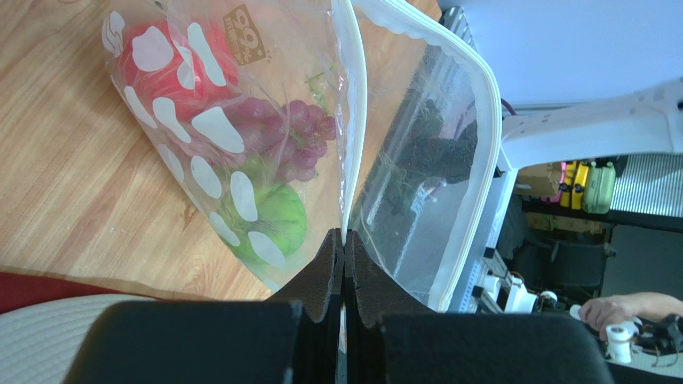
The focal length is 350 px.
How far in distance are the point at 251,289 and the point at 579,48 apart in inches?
28.03

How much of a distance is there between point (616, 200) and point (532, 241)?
4.287 feet

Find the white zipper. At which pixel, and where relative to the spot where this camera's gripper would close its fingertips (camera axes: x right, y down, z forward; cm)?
(355, 103), offset (0.4, -5.2, -2.5)

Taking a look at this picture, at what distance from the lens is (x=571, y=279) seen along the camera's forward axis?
3131 mm

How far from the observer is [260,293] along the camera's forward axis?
1.266ft

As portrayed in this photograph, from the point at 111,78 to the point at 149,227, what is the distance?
11.9 centimetres

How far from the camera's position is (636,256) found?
3599 millimetres

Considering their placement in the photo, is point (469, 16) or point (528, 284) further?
point (528, 284)

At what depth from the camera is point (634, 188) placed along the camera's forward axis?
3.700 metres

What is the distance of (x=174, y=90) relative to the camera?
19.2 centimetres

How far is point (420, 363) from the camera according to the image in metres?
0.030

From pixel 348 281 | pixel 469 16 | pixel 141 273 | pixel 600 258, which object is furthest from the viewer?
pixel 600 258

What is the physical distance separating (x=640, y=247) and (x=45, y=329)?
473.1cm

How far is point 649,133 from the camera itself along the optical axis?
34.5cm

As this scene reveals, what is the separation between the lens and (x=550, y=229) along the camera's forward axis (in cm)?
404.2

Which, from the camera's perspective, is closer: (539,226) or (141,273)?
(141,273)

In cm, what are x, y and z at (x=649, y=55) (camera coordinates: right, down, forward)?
(53.6, -24.7, 60.7)

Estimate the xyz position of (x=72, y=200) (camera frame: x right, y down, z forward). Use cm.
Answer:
(-19.8, 0.4, 24.7)
